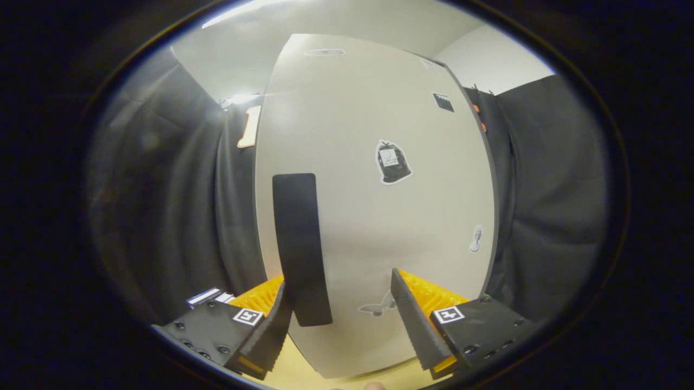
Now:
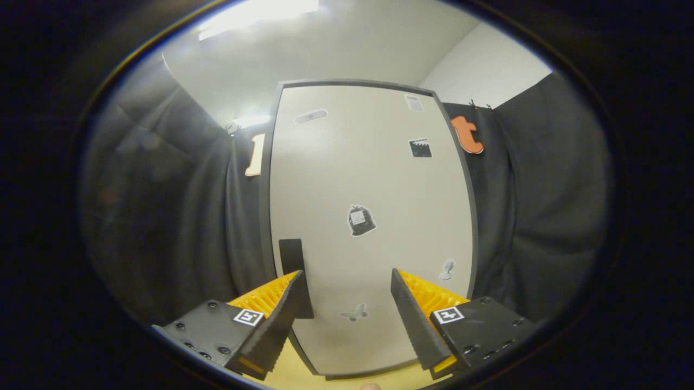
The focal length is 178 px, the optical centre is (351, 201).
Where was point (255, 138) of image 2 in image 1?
[249, 111]
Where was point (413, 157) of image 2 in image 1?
[438, 108]
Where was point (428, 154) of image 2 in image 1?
[450, 108]
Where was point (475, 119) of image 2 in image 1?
[478, 102]
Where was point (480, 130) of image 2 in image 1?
[483, 112]
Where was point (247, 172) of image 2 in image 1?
[240, 144]
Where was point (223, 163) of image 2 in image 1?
[215, 137]
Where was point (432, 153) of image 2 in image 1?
[454, 109]
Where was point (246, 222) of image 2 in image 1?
[237, 197]
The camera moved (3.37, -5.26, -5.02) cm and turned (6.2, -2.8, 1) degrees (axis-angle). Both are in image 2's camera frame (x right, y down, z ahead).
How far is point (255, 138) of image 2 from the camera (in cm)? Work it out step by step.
Match in image 1: (249, 111)
Lens distortion: too large to triangulate
Estimated depth ≈ 87.4 cm
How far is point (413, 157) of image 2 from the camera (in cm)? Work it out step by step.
Match in image 1: (438, 108)
Lens distortion: too large to triangulate
Estimated depth ≈ 26.3 cm
